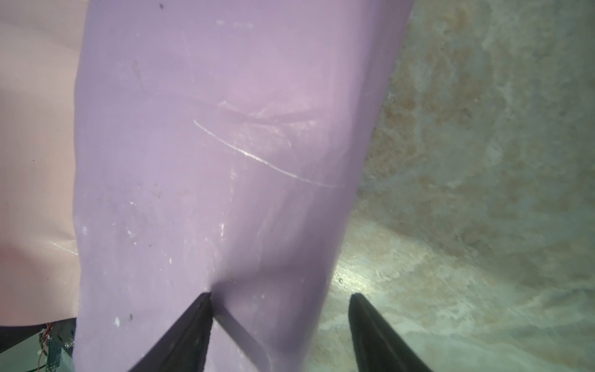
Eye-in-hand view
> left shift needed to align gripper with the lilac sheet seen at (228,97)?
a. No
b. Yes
b. Yes
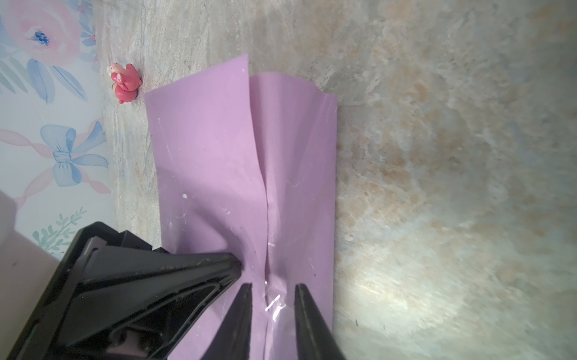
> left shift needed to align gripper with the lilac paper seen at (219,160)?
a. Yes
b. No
a. Yes
